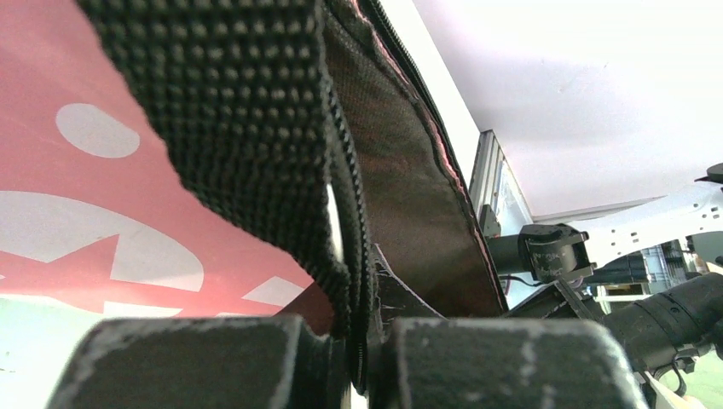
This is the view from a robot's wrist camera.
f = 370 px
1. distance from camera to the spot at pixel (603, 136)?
73.5 centimeters
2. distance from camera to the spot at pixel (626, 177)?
78.8 centimeters
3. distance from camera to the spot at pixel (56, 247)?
19.5 centimeters
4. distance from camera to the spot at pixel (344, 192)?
7.2 centimeters
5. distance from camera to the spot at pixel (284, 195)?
6.9 centimeters
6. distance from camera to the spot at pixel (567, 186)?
84.5 centimeters
